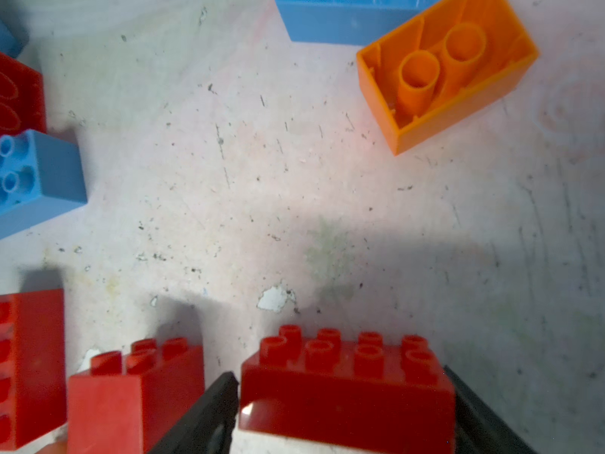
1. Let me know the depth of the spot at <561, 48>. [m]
About 0.091 metres from the camera.
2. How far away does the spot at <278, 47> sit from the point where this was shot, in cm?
12.6 centimetres from the camera.
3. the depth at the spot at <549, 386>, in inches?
The spot at <549, 386> sits about 3.2 inches away.
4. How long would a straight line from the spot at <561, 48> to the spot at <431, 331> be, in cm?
~11.5 centimetres
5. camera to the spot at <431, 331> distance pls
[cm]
9.4 centimetres.
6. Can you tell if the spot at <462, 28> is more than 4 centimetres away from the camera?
yep
